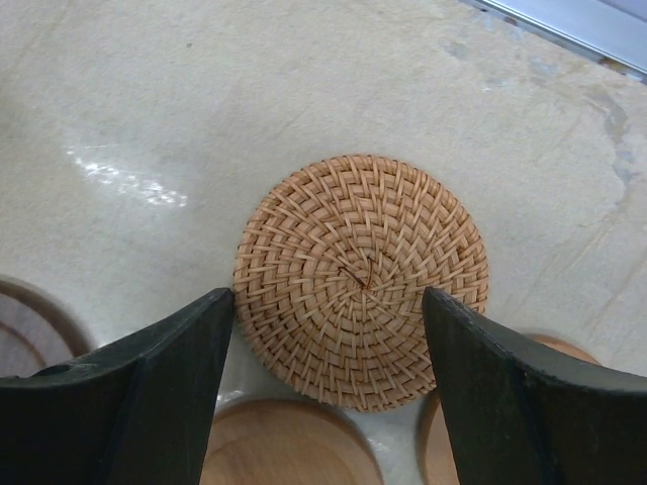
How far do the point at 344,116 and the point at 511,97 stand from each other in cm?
6.9

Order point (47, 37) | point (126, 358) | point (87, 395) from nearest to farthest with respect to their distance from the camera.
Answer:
point (87, 395)
point (126, 358)
point (47, 37)

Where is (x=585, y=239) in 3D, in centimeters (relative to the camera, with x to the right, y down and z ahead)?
(10.7, -0.4, 16.5)

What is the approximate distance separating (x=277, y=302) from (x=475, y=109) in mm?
109

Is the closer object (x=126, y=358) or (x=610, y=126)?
(x=126, y=358)

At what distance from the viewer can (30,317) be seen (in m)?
0.141

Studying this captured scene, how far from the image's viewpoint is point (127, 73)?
0.478 feet

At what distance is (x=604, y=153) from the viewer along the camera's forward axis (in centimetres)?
16.4

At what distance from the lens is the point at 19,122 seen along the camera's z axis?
0.470 feet

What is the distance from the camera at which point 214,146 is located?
0.150 m

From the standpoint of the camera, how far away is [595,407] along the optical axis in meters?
0.053

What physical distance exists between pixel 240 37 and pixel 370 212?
0.270 ft

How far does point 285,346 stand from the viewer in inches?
6.01

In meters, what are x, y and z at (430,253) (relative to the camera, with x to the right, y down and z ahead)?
(0.038, 0.002, 0.153)

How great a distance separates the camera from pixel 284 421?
0.152 meters

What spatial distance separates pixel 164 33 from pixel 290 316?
11.6 centimetres

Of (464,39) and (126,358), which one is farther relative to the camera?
(464,39)

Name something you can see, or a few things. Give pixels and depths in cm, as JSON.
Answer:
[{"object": "woven coaster", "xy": [361, 278], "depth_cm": 15.2}]
